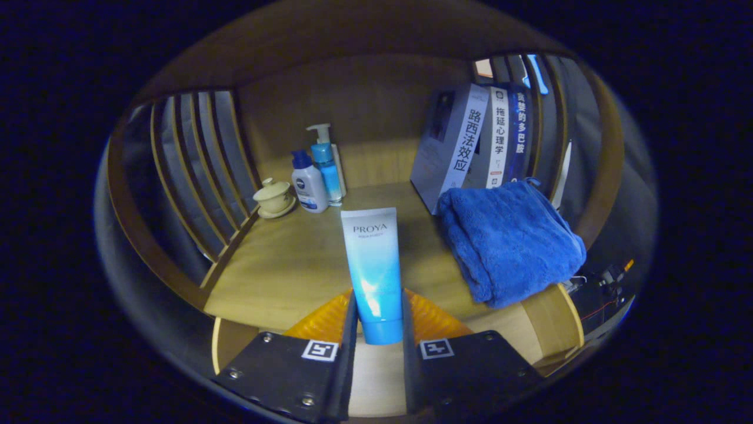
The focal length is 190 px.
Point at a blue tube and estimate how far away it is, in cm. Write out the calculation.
Location: (372, 265)
Opposite edges: (351, 278), (400, 275)
Size in pixels = sqrt((400 - 351)^2 + (278 - 275)^2) = 49 px
Physical size ≈ 3.4 cm
Distance = focal length * physical size / size in pixels = 190 * 3.4 / 49 = 13.2 cm
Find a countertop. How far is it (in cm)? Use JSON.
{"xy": [282, 265], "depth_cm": 25.0}
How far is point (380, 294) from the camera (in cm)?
12.2
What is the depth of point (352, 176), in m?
0.43
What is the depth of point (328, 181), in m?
0.35
